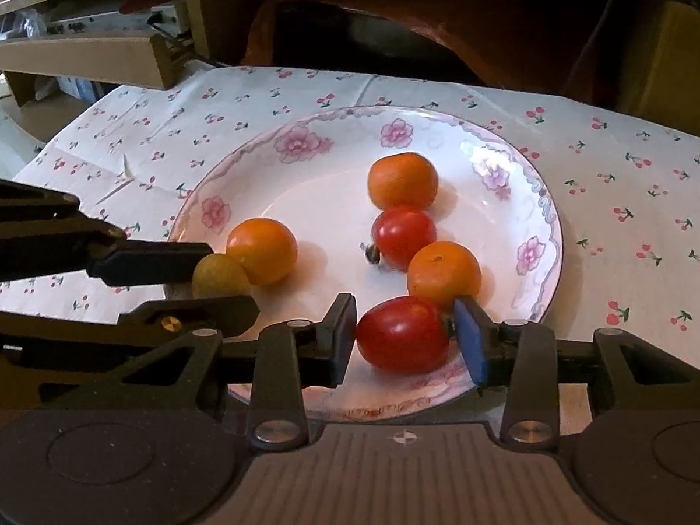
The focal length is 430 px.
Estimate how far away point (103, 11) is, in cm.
39.5
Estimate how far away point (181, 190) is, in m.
0.26
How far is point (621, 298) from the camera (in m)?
0.19
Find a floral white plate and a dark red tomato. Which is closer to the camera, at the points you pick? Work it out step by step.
Floral white plate: at (302, 174), depth ~ 24.4 cm
Dark red tomato: at (402, 335), depth ~ 14.5 cm
Depths: 14.5 < 24.4
Closer to the camera: dark red tomato
